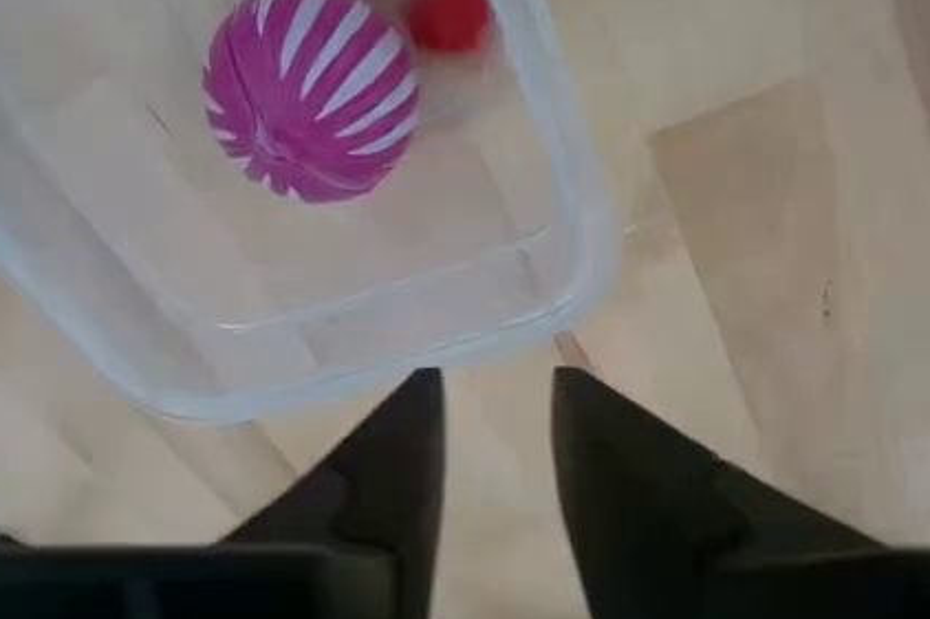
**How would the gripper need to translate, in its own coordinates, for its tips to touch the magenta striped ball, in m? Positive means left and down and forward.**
(+0.041, -0.041, +0.073)

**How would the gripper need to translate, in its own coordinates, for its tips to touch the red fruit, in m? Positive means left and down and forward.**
(+0.010, -0.055, +0.111)

